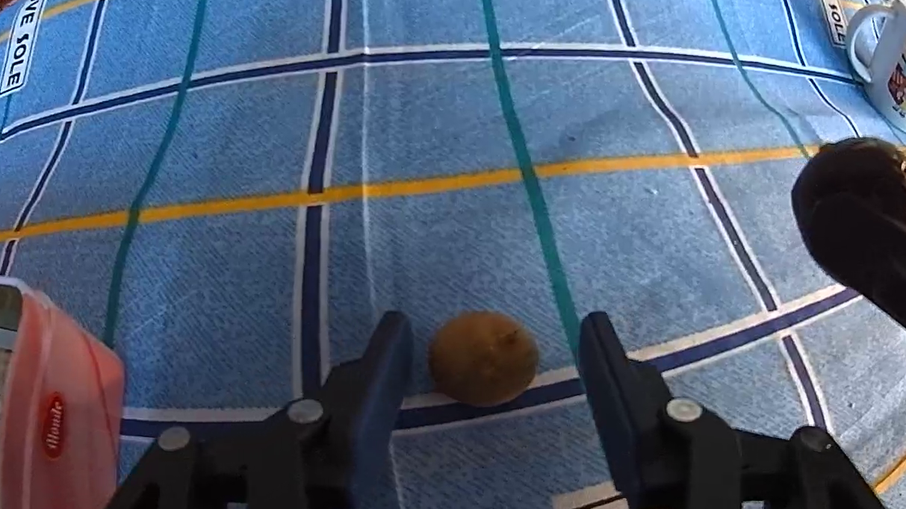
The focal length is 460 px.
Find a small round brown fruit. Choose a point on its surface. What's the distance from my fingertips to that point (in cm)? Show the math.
Where the fingertips would meet: pixel (493, 327), depth ~ 13.1 cm
Small round brown fruit: pixel (484, 359), depth ~ 10.8 cm
Ahead = object depth - fingertip depth = 10.8 - 13.1 = -2.3 cm
Right of the fingertips ~ -0.2 cm
Down from the fingertips ~ 0.2 cm
Distance = sqrt(ahead**2 + right**2 + down**2) = sqrt((-2.3)**2 + (-0.2)**2 + 0.2**2) = 2.3 cm
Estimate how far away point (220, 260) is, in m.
0.133
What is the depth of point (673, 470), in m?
0.064
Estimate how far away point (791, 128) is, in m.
0.212
